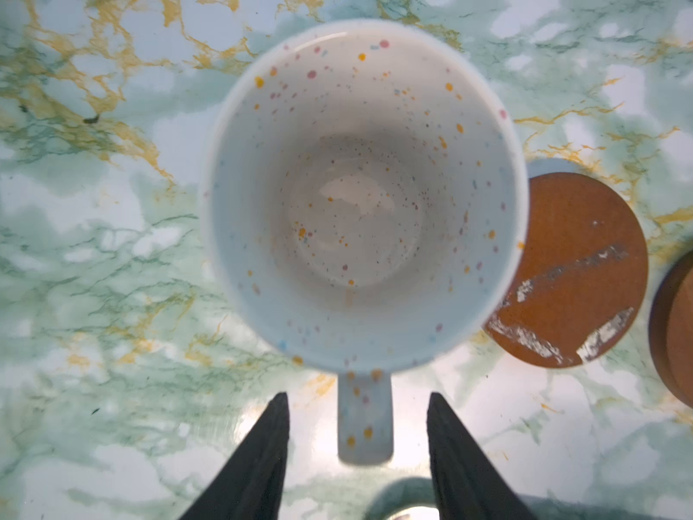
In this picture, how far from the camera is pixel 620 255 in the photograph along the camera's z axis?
16.9 centimetres

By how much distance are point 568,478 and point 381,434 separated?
18.7 centimetres

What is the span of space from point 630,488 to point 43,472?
371 mm

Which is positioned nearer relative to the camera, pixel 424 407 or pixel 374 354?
pixel 374 354

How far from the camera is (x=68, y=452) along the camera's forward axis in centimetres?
19.3

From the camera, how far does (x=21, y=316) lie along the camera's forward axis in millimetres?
185

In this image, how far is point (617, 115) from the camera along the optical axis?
17.2 cm

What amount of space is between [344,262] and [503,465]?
162mm

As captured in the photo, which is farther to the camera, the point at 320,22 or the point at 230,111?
the point at 320,22

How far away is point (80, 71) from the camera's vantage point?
6.75 inches

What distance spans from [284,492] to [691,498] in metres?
0.268

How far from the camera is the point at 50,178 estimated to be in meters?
0.177

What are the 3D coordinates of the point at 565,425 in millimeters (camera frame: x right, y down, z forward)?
(142, 100, 191)

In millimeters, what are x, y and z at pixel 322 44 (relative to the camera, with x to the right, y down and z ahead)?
(-6, -54, 75)

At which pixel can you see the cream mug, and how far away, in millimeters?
(361, 198), 164 millimeters

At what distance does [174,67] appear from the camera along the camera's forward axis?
6.73 inches

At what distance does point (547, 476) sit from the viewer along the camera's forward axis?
0.194m

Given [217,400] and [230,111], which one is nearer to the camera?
[230,111]
